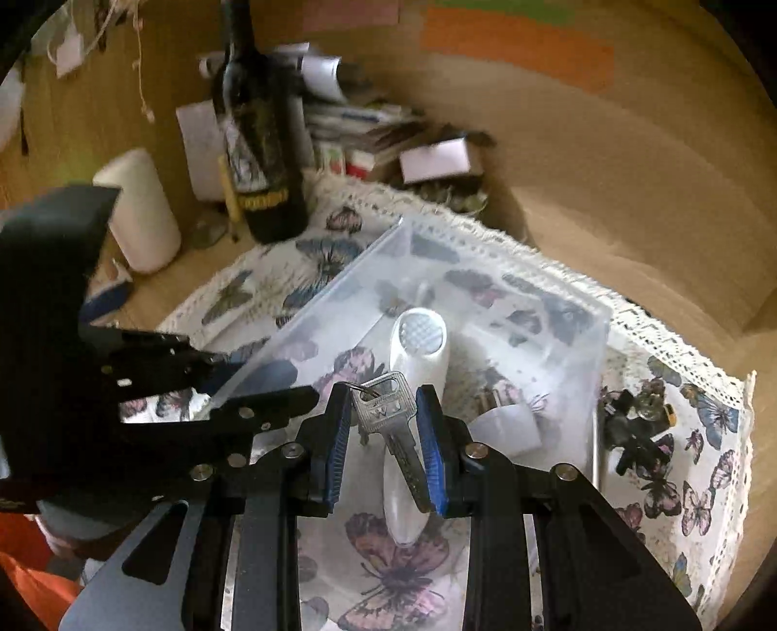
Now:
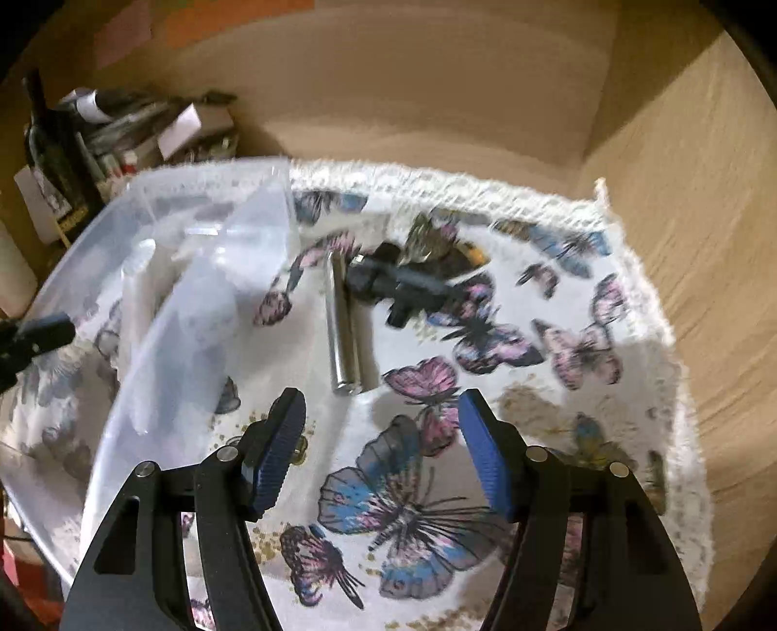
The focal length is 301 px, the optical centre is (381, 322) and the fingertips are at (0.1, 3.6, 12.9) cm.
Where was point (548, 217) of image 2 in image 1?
[712, 388]
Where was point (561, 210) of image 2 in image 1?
[721, 383]
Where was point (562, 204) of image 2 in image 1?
[723, 378]
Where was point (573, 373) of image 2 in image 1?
[689, 524]
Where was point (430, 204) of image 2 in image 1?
[649, 353]
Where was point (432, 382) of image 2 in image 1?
[629, 521]
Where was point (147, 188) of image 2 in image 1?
[416, 230]
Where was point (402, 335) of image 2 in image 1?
[622, 481]
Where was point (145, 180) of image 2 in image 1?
[419, 221]
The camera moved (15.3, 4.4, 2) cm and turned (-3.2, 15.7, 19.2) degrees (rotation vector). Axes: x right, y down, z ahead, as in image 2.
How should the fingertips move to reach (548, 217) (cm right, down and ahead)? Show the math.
Same point in image 1: (712, 388)
Lens distortion: too large to triangulate
Depth: about 23.9 cm
Right of the camera: about 15.8 cm
Down from the camera: about -9.9 cm
Offset = (right, down, depth) - fingertips = (15.8, -9.9, 23.9) - (0.1, 3.6, 12.9) = (15.7, -13.5, 11.0) cm
Between the fingers? no
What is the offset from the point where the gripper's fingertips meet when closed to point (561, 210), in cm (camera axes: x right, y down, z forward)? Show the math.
Same point in image 1: (721, 383)
Lens distortion: too large to triangulate
Depth: about 23.8 cm
Right of the camera: about 17.5 cm
Down from the camera: about -10.8 cm
Offset = (right, down, depth) - fingertips = (17.5, -10.8, 23.8) - (0.1, 3.6, 12.9) = (17.4, -14.4, 10.9) cm
Between the fingers? no
